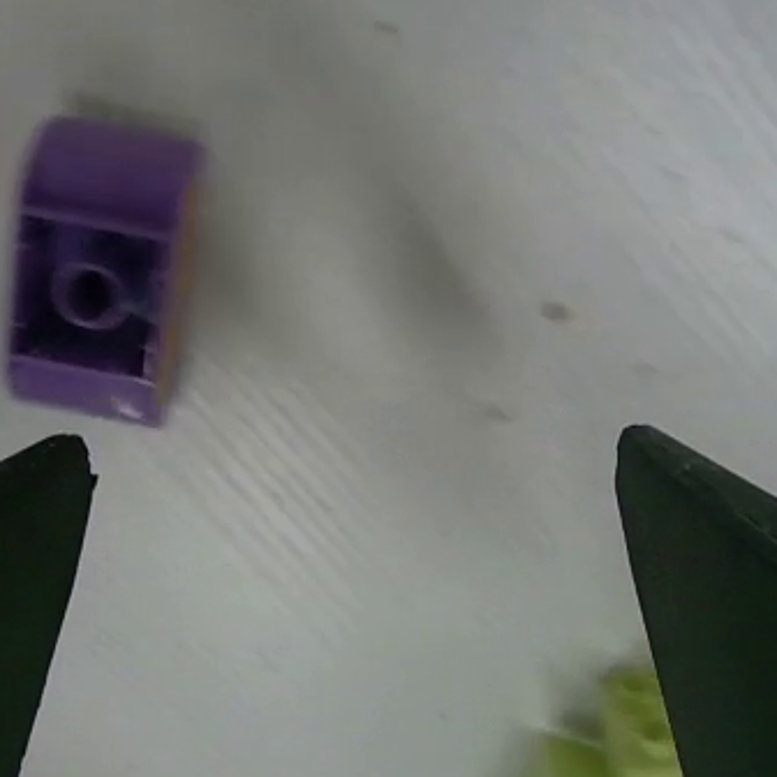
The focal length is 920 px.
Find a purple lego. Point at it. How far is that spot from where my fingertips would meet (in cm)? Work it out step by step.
Where the fingertips would meet: pixel (351, 451), depth ≈ 14.9 cm
Purple lego: pixel (109, 188), depth ≈ 17.7 cm
Forward = object depth − fingertip depth = 17.7 − 14.9 = 2.8 cm
Right of the fingertips ≈ -4.8 cm
Down from the fingertips ≈ -4.7 cm
Straight-line distance = √(forward² + right² + down²) = √(2.8² + (-4.8)² + (-4.7)²) = 7.3 cm
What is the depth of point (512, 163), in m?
0.192
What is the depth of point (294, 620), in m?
0.226
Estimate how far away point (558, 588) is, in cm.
22.3
